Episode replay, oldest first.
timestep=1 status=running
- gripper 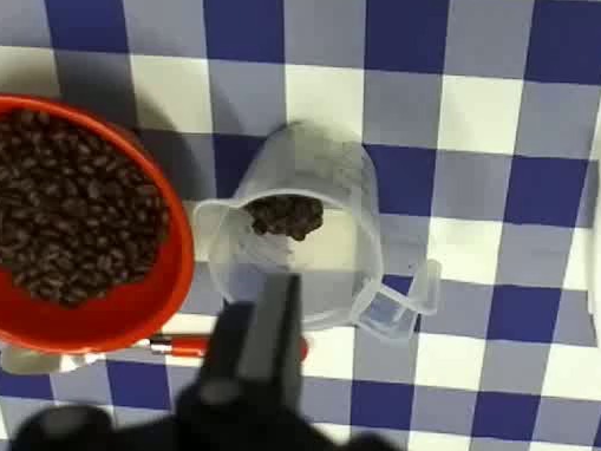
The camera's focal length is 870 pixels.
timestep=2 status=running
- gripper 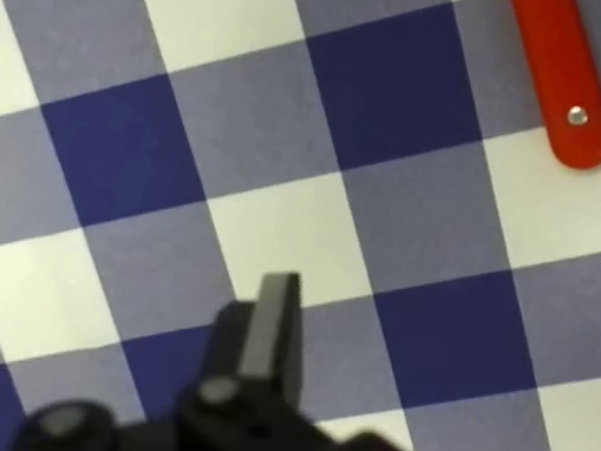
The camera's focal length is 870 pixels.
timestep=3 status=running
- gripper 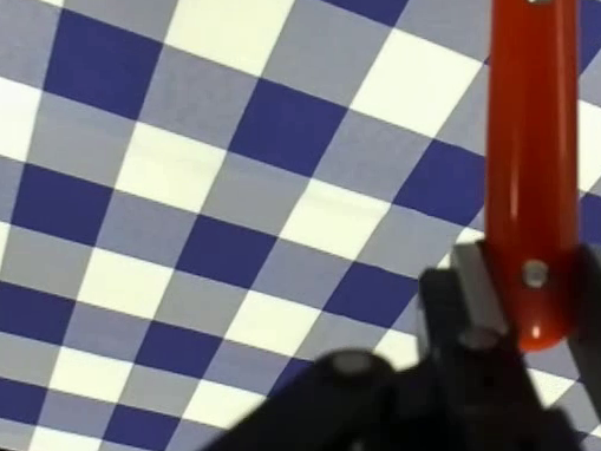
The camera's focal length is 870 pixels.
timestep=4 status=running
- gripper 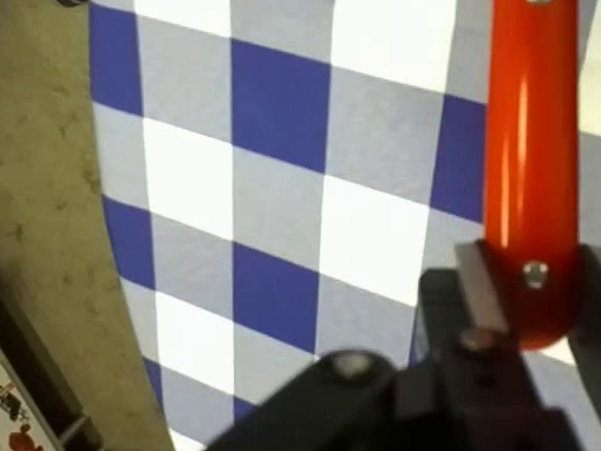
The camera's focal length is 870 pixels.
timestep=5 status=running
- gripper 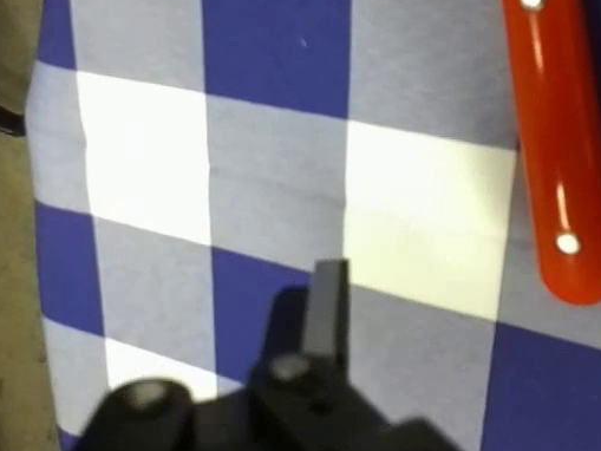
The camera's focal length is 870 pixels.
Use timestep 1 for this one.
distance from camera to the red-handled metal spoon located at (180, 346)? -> 56.2 cm.
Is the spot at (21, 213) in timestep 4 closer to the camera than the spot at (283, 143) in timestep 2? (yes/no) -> No.
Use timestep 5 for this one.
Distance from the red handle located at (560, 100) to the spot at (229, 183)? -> 9.7 cm.
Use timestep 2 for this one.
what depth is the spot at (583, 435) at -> 26.9 cm.
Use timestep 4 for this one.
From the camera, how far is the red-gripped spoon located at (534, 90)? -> 15.3 cm.
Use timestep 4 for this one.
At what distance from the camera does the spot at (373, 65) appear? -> 28.2 cm.
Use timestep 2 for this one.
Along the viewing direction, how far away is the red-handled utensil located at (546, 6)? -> 22.5 cm.
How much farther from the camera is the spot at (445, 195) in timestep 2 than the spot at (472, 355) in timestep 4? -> 13.3 cm.
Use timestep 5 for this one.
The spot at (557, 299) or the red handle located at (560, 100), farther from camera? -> The spot at (557, 299).
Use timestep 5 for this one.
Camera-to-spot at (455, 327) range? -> 21.3 cm.
